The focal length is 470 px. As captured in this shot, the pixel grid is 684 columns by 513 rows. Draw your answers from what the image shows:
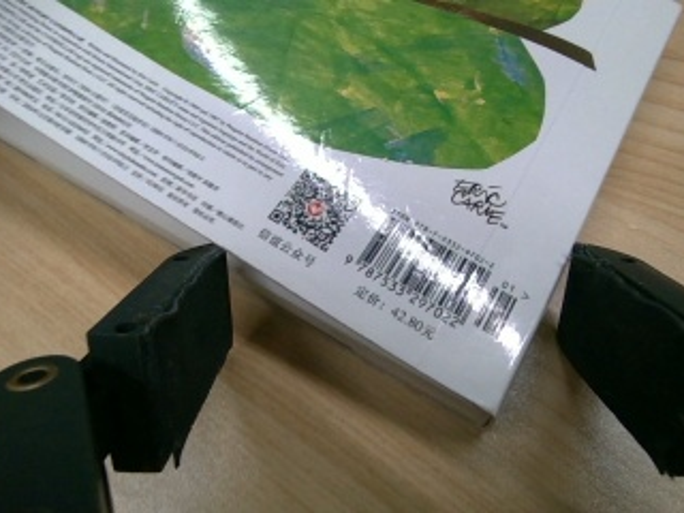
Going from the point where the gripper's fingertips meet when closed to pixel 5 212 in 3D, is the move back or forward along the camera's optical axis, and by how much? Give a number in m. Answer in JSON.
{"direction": "forward", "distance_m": 0.020}

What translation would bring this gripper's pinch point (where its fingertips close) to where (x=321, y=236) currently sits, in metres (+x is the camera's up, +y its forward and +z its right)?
(0.011, -0.016, -0.016)

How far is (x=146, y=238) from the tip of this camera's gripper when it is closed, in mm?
66

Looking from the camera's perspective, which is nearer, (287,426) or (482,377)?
(482,377)

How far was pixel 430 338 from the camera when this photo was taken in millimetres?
78

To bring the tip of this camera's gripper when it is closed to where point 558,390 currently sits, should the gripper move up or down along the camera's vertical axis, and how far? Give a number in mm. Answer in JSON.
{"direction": "down", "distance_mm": 22}

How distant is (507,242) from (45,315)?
0.360 feet

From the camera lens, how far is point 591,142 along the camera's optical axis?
101 mm

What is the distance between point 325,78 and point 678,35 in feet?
0.388

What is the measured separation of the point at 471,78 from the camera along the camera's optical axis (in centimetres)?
10.2

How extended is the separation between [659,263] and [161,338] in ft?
0.361

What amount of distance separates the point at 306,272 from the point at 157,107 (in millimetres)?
54

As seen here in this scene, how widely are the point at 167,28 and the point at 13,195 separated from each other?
0.067 meters

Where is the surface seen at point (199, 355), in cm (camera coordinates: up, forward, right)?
(-1.6, 7.6, -2.3)

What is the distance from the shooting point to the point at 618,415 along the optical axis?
0.244 ft

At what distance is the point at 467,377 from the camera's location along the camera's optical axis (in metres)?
0.076

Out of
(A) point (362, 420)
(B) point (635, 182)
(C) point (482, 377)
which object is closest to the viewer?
(C) point (482, 377)

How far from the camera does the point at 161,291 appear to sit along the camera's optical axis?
0.070m

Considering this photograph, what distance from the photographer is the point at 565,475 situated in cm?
8.9

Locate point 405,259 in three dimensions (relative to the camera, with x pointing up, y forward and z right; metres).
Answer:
(-0.001, 0.086, 0.012)

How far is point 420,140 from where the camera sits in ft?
0.343

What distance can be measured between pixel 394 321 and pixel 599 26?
0.330 ft

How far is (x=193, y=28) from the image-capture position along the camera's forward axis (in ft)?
0.386

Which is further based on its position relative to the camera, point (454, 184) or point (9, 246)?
point (9, 246)

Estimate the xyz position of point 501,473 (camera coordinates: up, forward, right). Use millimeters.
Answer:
(-43, 91, 32)

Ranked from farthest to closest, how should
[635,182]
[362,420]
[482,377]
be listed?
[635,182]
[362,420]
[482,377]
